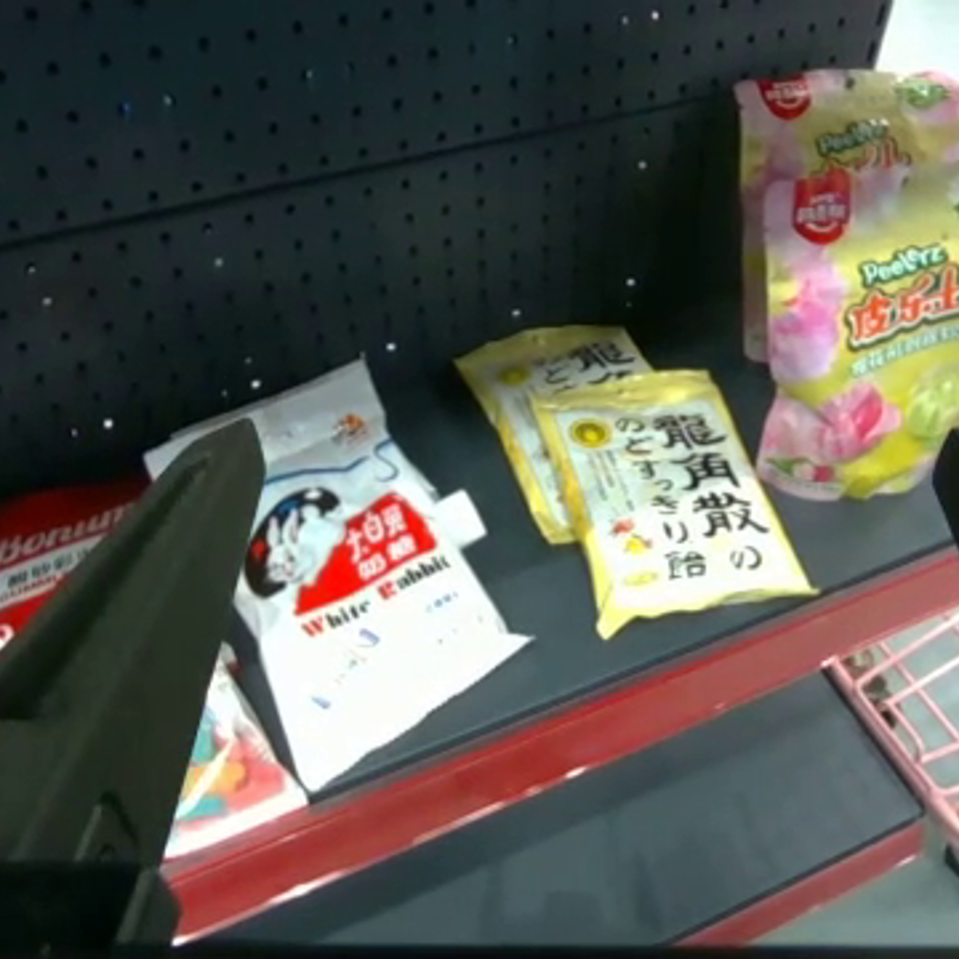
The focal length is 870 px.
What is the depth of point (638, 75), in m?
0.55
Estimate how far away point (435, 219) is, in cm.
56.2
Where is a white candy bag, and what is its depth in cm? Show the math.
Location: (360, 598)
Edges: (246, 620), (440, 509)
Size in pixels = √((440 - 246)² + (620 - 509)²) = 224 px
True size ≈ 12.2 cm
Distance = focal length × true size / size in pixels = 870 × 12.2 / 224 = 47.4 cm
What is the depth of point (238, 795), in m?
0.42
